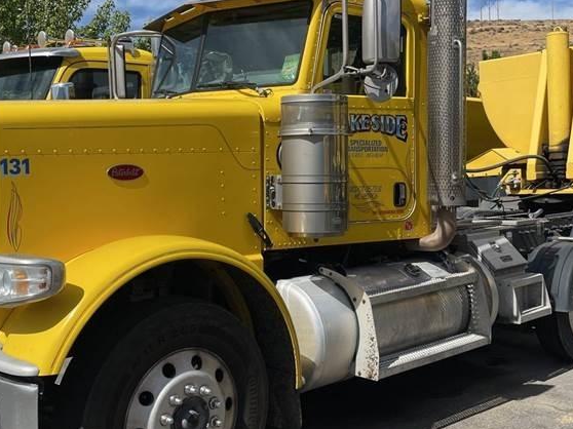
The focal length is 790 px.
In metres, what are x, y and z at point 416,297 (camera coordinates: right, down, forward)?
(0.81, 0.52, 4.93)

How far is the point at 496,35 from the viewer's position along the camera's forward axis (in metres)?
59.9

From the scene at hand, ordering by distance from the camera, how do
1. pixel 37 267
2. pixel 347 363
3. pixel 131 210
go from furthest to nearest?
pixel 347 363
pixel 131 210
pixel 37 267

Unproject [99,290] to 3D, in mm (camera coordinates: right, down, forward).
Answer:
(-777, 316, 3291)

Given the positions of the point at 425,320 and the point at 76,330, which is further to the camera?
the point at 425,320

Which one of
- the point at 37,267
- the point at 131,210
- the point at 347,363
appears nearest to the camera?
the point at 37,267

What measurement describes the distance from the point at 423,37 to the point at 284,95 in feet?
4.45

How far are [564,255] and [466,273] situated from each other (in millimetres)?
1640

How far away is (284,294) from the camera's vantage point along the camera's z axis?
4.45m

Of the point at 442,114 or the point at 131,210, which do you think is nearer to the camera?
the point at 131,210

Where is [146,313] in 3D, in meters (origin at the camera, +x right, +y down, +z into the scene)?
(-0.63, 0.44, 3.56)

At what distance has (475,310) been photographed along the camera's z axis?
5.38 meters

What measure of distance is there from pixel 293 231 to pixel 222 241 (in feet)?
1.43

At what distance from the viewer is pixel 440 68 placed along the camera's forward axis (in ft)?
16.7

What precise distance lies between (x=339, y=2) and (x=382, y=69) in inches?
22.4

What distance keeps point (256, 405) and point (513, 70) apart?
21.6 ft

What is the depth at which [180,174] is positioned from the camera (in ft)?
13.0

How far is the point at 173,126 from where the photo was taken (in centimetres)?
392

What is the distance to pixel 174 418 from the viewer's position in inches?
141

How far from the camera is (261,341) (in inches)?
168

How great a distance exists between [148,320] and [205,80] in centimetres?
185

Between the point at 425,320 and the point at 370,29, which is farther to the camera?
the point at 425,320

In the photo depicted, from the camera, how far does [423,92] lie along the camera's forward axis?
5152 millimetres
